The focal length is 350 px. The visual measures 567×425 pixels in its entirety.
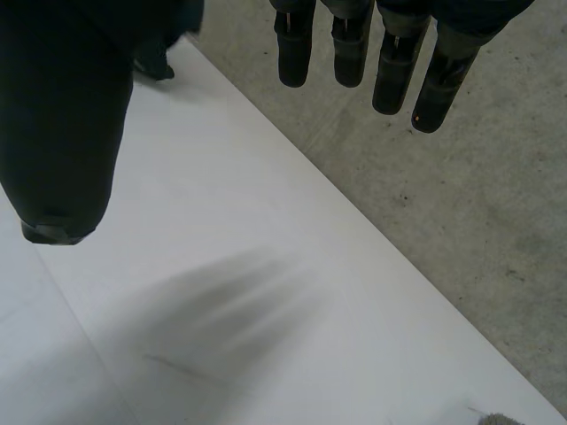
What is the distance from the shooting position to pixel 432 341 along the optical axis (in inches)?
17.84

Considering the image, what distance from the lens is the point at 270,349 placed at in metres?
0.28

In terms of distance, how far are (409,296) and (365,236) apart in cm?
12.0

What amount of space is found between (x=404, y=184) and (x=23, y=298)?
1.876ft

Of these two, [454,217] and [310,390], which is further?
[454,217]

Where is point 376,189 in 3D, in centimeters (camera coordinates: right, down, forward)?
(17.8, -3.7, 65.2)

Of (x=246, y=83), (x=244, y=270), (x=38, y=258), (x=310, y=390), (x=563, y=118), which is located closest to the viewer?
(x=38, y=258)

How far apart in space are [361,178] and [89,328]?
546 millimetres

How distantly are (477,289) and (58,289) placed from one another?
1.971 ft

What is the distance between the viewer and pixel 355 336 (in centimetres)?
35.5

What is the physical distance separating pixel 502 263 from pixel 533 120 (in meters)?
0.22

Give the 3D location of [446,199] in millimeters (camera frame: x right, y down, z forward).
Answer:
(281, -17, 592)

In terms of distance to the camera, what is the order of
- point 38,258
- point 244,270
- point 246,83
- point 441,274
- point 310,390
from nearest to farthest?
point 38,258
point 310,390
point 244,270
point 441,274
point 246,83

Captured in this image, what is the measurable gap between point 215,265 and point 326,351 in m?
0.13

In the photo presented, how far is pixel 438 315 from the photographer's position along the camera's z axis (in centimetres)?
52.8

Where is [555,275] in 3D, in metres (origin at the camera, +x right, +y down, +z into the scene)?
(0.417, 0.100, 0.523)

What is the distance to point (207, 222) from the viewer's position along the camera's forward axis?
0.35 m

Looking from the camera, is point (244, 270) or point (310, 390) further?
point (244, 270)

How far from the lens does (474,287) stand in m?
0.58

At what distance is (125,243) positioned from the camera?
0.27m

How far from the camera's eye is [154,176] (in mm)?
351

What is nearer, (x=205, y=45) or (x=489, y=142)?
(x=489, y=142)

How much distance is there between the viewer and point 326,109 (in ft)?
2.25
